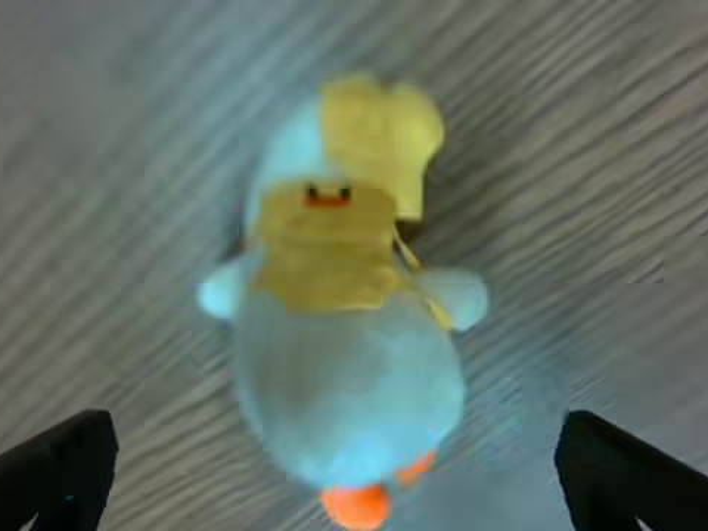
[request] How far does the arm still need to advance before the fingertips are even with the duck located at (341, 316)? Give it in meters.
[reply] Approx. 0.046 meters.
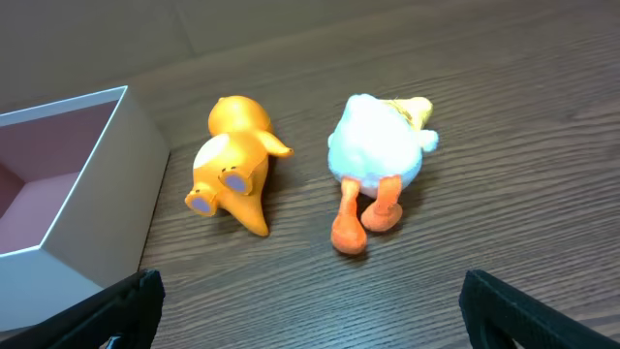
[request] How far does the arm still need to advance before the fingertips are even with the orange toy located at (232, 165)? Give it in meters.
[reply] Approx. 0.153 meters.
